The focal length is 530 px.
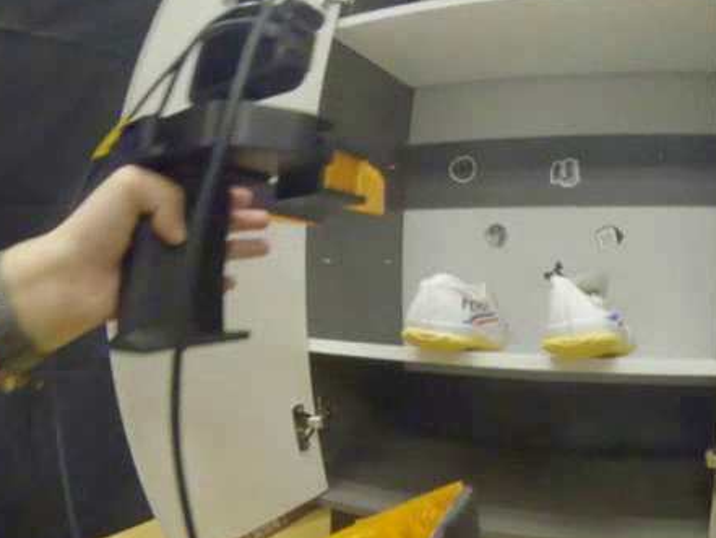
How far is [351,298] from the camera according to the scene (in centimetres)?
72.8

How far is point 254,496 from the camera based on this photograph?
50.5 cm

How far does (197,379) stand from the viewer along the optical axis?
1.562ft

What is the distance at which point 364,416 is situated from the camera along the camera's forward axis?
70.3cm

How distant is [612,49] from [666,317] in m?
0.448

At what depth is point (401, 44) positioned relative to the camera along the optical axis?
68.1cm

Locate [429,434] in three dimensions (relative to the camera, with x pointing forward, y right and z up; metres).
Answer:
(0.783, 0.098, -0.293)

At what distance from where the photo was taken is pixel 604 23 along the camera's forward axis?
53.5 centimetres

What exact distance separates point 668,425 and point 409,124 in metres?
0.682

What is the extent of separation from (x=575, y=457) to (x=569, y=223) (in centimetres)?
38.5

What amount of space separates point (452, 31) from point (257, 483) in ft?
2.139

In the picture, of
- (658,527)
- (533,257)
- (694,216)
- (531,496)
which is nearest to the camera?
(658,527)

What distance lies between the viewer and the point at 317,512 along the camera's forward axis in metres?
0.759

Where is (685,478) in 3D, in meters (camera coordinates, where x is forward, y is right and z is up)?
(0.485, 0.369, -0.296)

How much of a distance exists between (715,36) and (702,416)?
1.982 feet

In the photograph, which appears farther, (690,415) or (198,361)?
(690,415)

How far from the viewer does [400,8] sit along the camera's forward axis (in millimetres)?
596

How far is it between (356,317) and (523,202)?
1.032ft

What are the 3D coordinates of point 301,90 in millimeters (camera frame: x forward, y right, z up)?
(611, -89, 240)

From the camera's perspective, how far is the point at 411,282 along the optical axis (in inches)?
33.25

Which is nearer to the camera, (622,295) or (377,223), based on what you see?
(622,295)

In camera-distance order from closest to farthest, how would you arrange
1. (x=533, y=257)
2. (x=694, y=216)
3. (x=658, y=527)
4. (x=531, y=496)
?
1. (x=658, y=527)
2. (x=531, y=496)
3. (x=694, y=216)
4. (x=533, y=257)

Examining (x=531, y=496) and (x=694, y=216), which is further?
(x=694, y=216)
